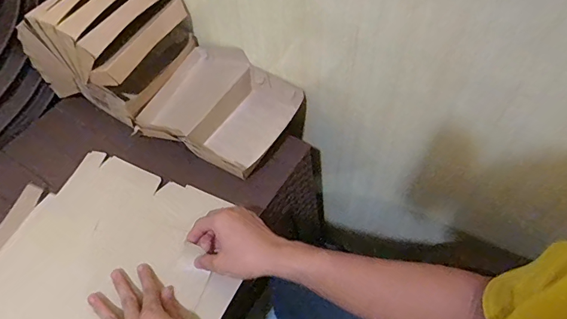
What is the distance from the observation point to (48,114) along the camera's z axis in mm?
740

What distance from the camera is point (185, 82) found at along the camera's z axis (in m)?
0.74

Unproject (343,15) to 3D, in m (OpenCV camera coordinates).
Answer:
(0.077, -0.183, 0.526)

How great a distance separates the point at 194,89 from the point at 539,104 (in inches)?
20.67

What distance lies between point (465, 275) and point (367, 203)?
36.1 centimetres

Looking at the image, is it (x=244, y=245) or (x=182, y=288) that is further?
(x=182, y=288)

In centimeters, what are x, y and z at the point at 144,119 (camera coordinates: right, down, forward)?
(-23.8, -6.9, 70.8)

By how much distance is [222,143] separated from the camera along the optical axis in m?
0.67

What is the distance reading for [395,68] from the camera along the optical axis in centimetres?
54.3

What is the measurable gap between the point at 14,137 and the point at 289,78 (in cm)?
50.1

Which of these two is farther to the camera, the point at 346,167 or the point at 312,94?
the point at 346,167

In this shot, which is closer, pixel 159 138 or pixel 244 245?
pixel 244 245

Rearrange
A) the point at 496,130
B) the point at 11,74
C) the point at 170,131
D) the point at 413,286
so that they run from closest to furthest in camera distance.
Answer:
the point at 413,286, the point at 496,130, the point at 170,131, the point at 11,74

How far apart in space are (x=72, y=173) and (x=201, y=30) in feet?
1.05

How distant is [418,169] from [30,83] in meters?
0.69

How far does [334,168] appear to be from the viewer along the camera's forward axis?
0.80m

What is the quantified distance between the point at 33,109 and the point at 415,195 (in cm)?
70.2

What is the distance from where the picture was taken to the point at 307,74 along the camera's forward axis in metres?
0.65

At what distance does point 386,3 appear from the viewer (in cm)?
48.8

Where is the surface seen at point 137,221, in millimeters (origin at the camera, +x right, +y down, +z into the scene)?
(-218, 93, 618)

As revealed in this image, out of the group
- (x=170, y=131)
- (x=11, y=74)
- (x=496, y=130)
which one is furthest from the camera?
(x=11, y=74)

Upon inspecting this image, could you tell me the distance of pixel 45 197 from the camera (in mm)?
646

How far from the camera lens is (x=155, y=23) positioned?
26.25 inches
